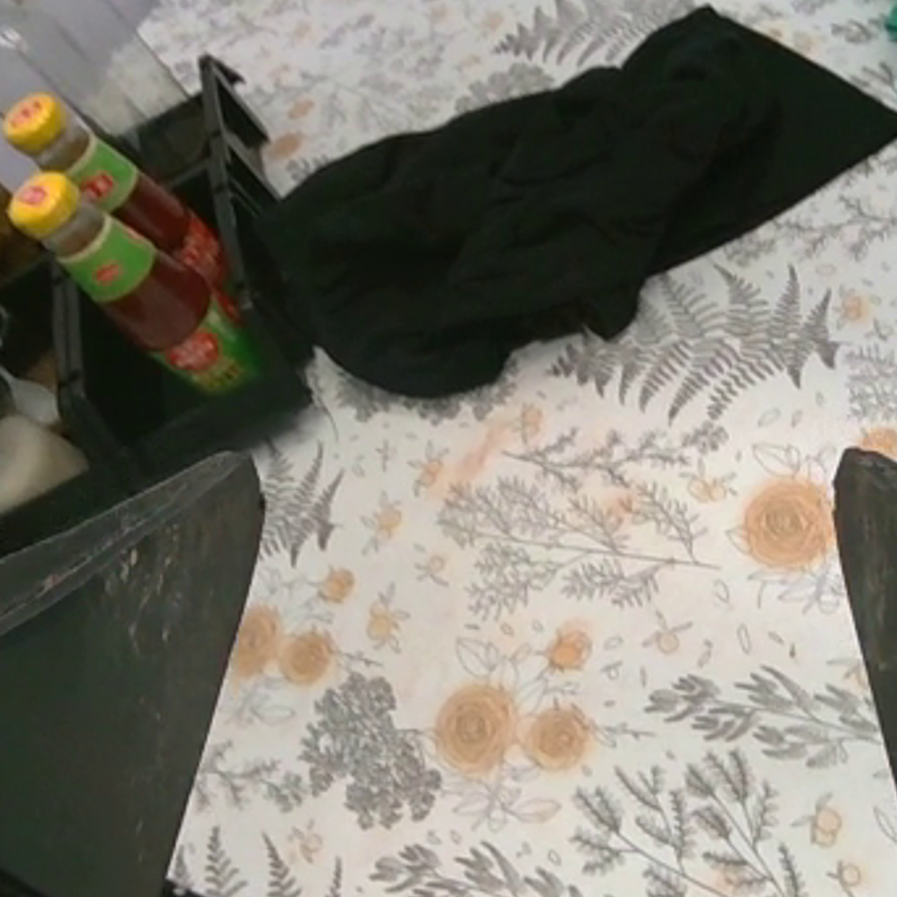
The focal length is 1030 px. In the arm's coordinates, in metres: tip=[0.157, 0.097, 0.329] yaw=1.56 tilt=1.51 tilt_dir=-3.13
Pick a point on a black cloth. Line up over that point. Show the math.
Black cloth: at (486, 234)
Where the gripper would land: (857, 860)
Offset right in the image ~ -0.134 m
Offset up in the image ~ 0.299 m
Image right, in the arm's axes = (cos(yaw), sin(yaw)) = (cos(1.56), sin(1.56)) = (0.011, 1.000)
Image up, in the arm's axes = (-sin(yaw), cos(yaw)) = (-1.000, 0.011)
Move = offset right * image right + offset up * image up = -0.134 * (0.011, 1.000) + 0.299 * (-1.000, 0.011) = (-0.300, -0.131) m
New position = tip + move = (0.157, 0.097) + (-0.300, -0.131) = (-0.143, -0.034) m
Length of the move = sqrt((-0.300)**2 + (-0.131)**2) = 0.327 m
Lined up before the move (within 0.02 m)? 0.327 >= 0.02, so no
